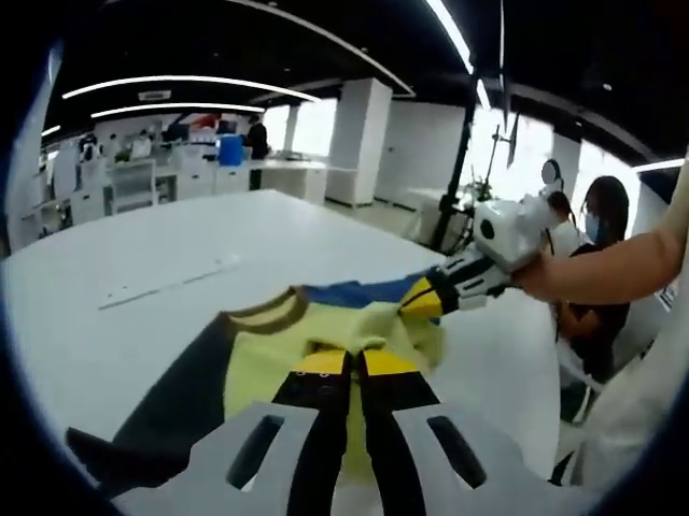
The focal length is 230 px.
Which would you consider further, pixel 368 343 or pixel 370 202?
pixel 370 202

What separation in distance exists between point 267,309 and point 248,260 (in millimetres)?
152

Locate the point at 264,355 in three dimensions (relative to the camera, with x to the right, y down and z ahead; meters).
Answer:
(-0.096, 0.109, 0.215)

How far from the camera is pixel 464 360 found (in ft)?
0.825

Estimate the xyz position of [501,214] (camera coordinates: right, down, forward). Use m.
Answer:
(0.150, -0.040, 0.197)

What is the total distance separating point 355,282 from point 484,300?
21.9cm

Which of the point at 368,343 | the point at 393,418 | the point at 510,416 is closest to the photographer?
the point at 393,418

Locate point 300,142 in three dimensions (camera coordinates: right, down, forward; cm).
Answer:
(-137.0, -287.0, 531.0)

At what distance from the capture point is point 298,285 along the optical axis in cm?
35.9

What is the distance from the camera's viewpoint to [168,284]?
0.908 feet

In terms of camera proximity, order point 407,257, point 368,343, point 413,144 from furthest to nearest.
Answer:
point 413,144, point 407,257, point 368,343

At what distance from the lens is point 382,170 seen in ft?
16.070

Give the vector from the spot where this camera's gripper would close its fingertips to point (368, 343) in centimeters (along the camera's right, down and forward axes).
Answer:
(1.1, 0.1, 0.0)

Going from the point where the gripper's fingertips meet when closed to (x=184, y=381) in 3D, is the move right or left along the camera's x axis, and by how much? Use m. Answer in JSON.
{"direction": "left", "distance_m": 0.166}

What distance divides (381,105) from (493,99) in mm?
2242

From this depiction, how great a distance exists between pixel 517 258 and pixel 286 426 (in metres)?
0.241

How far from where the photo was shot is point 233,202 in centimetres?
73.8

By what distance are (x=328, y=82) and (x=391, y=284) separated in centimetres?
528.6

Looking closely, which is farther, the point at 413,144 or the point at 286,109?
the point at 286,109

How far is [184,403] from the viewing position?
0.132m

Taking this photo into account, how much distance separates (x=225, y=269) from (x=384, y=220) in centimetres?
353.1

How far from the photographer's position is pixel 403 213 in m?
4.575

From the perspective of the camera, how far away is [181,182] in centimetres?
155.7

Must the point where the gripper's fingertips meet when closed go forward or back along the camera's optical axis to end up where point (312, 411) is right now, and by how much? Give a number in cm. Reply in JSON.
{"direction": "back", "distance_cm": 6.6}

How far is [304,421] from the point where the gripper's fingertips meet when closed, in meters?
0.073

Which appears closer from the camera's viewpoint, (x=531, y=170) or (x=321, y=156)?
(x=531, y=170)

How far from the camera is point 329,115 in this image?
15.550 feet
